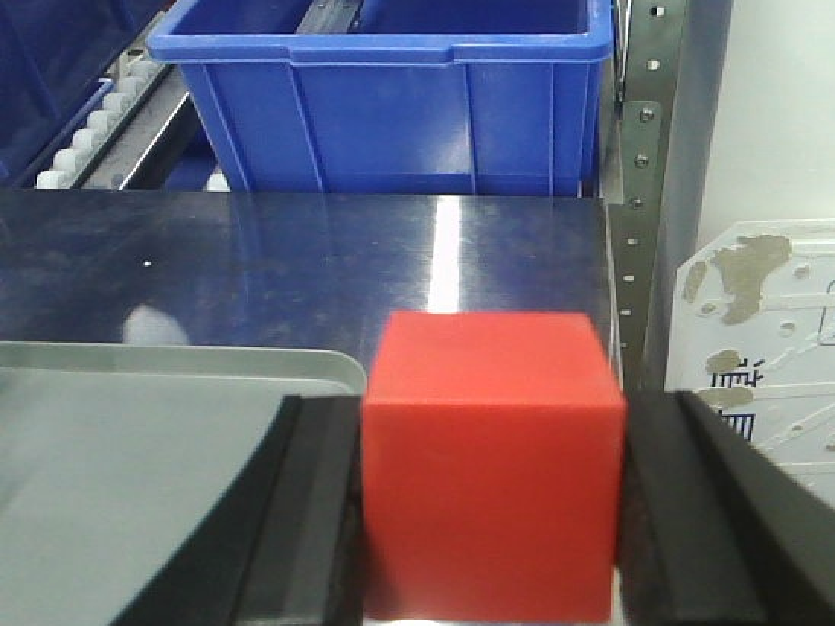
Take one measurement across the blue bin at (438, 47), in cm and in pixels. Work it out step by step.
True span ≈ 34.1 cm
Endpoints: (150, 47), (610, 47)
Apparent span = 610 - 150 = 460 px
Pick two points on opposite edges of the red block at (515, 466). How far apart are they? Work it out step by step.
True span ≈ 3.3 cm
Endpoints: (363, 464), (621, 469)
Apparent span = sqrt((621 - 363)^2 + (469 - 464)^2) = 258 px
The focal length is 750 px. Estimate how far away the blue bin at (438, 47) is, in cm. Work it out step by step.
Distance from the camera = focal length * true span / apparent span = 750 * 34.1 / 460 = 55.6 cm
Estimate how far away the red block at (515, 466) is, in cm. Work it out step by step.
Distance from the camera = focal length * true span / apparent span = 750 * 3.3 / 258 = 9.6 cm
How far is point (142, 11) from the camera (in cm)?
94.1
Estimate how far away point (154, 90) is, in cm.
82.5
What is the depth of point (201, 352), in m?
0.459
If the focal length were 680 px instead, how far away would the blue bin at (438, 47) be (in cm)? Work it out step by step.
Distance from the camera = focal length * true span / apparent span = 680 * 34.1 / 460 = 50.4 cm
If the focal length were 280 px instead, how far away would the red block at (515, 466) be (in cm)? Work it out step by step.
Distance from the camera = focal length * true span / apparent span = 280 * 3.3 / 258 = 3.6 cm
